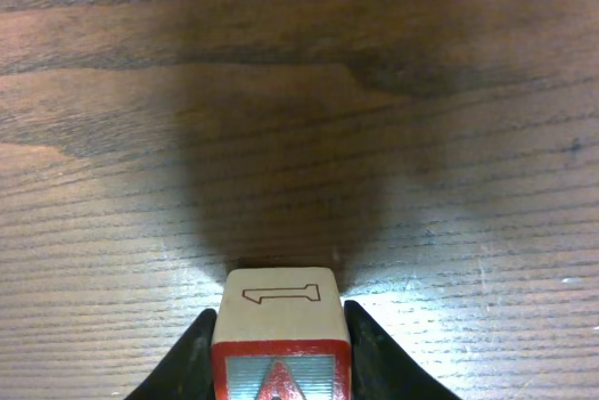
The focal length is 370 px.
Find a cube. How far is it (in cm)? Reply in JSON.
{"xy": [281, 349], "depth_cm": 7.8}
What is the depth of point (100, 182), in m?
0.103
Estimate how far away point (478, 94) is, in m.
0.084
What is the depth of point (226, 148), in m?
0.096
